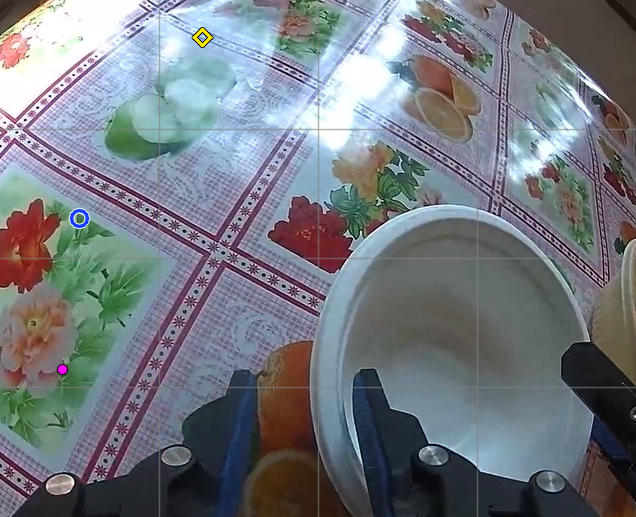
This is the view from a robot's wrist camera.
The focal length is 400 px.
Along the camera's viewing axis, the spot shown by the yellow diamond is 20.9 centimeters out.
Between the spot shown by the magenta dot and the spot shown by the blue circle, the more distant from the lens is the spot shown by the blue circle.
